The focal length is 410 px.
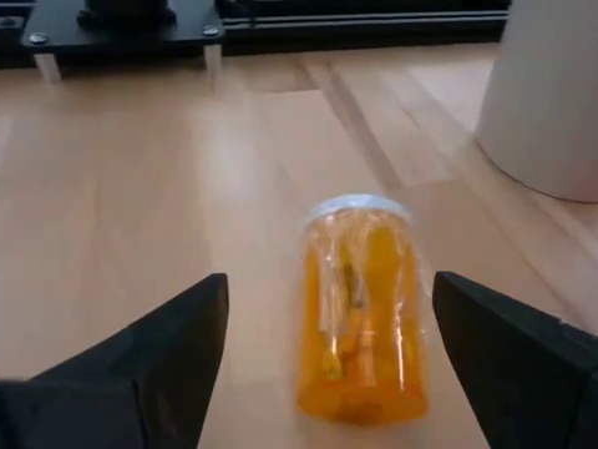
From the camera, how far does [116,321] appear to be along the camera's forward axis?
153 millimetres

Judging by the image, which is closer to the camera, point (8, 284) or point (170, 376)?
point (170, 376)

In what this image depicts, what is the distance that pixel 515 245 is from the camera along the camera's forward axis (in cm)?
19.7

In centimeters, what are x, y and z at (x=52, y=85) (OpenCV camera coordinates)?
(-16.0, -9.0, 25.9)

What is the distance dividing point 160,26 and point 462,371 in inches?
11.04

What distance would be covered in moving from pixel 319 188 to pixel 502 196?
0.103 meters

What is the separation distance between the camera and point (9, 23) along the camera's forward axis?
10.74 inches

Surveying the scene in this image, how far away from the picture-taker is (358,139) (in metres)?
0.245

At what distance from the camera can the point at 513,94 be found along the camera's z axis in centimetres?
20.8

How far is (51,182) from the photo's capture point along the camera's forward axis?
0.200 metres

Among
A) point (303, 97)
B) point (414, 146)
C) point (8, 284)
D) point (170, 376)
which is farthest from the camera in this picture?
point (303, 97)

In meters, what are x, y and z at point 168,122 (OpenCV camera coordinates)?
(-0.078, -0.061, 0.241)

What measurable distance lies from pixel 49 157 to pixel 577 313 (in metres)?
0.269

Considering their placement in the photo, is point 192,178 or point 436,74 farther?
point 436,74

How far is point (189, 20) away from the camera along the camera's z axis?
0.935 feet

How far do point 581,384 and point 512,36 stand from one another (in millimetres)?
197

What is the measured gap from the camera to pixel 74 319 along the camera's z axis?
152mm
